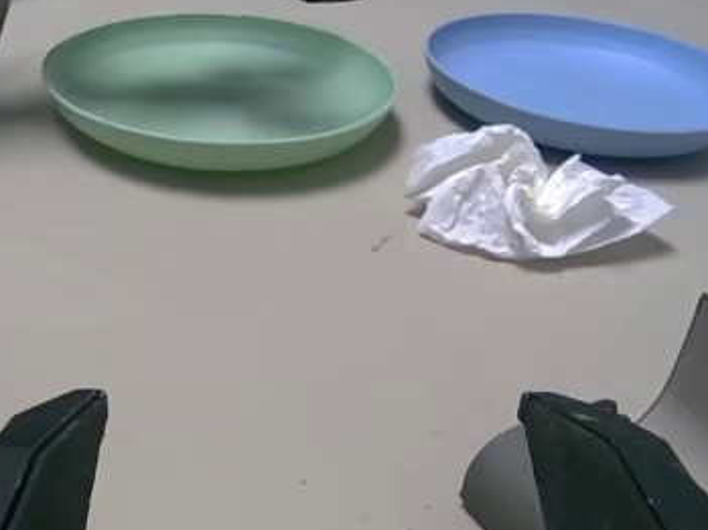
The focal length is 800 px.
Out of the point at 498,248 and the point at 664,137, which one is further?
the point at 664,137

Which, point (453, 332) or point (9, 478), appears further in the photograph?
point (453, 332)

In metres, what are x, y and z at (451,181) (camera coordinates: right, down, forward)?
(0.041, -0.035, 0.357)

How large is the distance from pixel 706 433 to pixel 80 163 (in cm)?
27.8

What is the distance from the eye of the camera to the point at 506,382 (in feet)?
0.925

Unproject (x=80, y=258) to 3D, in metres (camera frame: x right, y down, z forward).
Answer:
(-0.106, -0.003, 0.301)

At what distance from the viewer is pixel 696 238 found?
39.2 centimetres

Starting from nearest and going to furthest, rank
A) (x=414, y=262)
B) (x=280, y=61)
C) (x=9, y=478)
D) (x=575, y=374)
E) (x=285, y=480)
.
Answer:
1. (x=9, y=478)
2. (x=285, y=480)
3. (x=575, y=374)
4. (x=414, y=262)
5. (x=280, y=61)

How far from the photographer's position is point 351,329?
11.50 inches

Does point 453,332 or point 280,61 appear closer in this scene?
point 453,332

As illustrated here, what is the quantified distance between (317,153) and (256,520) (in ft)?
0.686

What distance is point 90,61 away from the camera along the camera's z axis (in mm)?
445

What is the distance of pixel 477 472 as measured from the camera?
22.4cm

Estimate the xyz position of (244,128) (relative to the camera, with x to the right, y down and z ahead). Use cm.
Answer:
(-5.7, -7.1, 42.1)

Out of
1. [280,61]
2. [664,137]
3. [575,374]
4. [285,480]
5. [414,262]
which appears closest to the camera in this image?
[285,480]

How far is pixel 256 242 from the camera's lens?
332 millimetres

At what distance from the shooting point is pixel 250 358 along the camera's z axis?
0.270 m

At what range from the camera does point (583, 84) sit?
1.737ft

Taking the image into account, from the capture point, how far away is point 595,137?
1.395 feet

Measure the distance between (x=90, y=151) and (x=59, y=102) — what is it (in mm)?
27

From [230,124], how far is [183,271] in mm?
140

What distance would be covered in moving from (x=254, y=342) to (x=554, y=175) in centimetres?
15.5
